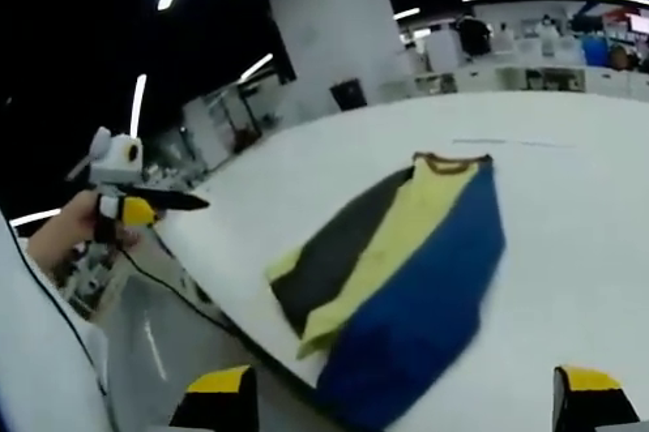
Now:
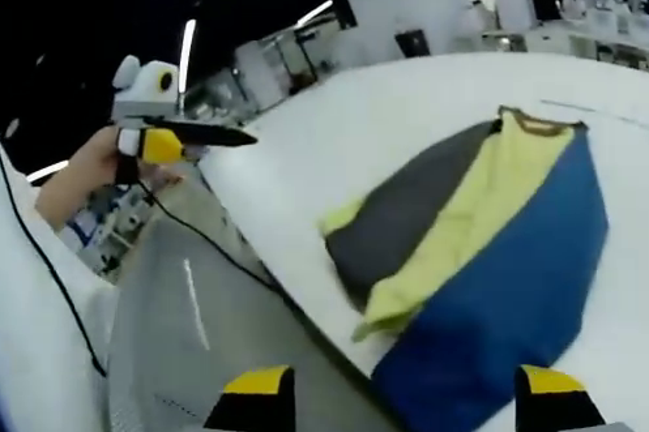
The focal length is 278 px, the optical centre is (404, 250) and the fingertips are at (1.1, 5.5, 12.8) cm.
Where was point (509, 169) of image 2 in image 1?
[418, 208]
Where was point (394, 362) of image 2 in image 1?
[331, 371]
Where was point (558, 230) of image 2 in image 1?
[455, 253]
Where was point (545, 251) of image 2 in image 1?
[443, 271]
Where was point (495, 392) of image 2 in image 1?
[414, 383]
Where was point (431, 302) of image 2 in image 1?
[352, 320]
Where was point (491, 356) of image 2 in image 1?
[406, 356]
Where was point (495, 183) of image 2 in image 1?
[405, 222]
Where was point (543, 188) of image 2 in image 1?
[446, 220]
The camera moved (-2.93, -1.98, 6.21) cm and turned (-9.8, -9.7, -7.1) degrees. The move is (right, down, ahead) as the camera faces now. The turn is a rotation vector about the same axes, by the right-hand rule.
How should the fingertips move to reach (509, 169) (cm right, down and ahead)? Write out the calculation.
Same point in image 1: (418, 208)
Lens distortion: too large to triangulate
Depth by eye ~ 31.0 cm
Right of the camera ~ 12.8 cm
Down from the camera ~ -9.9 cm
Offset = (right, down, depth) - fingertips = (12.8, -9.9, 31.0) - (1.1, 5.5, 12.8) = (11.7, -15.4, 18.2) cm
If I closed now, would that point be between the fingertips? no
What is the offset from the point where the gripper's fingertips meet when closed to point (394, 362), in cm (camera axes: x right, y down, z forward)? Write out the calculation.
Same point in image 1: (331, 371)
Lens distortion: too large to triangulate
Depth by eye ~ 19.1 cm
Right of the camera ~ -0.7 cm
Down from the camera ~ 8.1 cm
Offset = (right, down, depth) - fingertips = (-0.7, 8.1, 19.1) - (1.1, 5.5, 12.8) = (-1.8, 2.6, 6.3) cm
If I closed now, would that point be between the fingertips? no
